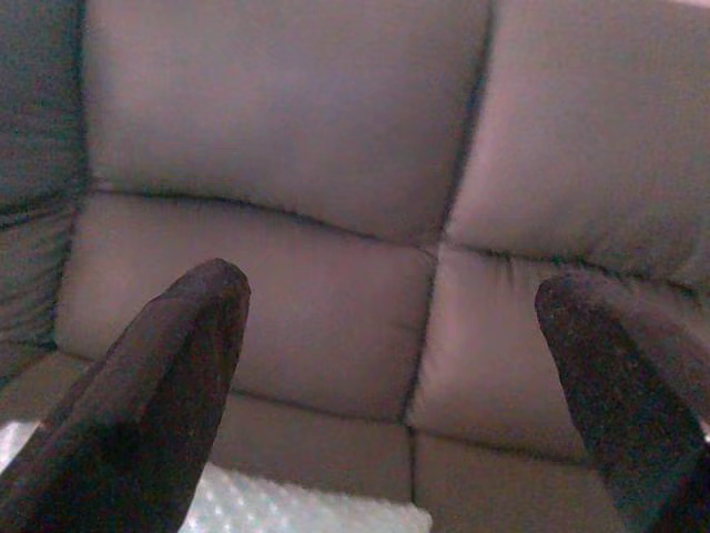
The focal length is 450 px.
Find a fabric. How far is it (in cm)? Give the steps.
Location: (334, 121)
Edge pixels: (89, 121), (464, 121)
Span in pixels = 464 - 89 = 375 px
Physical span ≈ 50.1 cm
Distance = focal length · physical span / span in pixels = 450 · 50.1 / 375 = 60.1 cm
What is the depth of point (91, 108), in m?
0.600
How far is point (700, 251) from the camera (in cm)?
57.5
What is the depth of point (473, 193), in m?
0.592
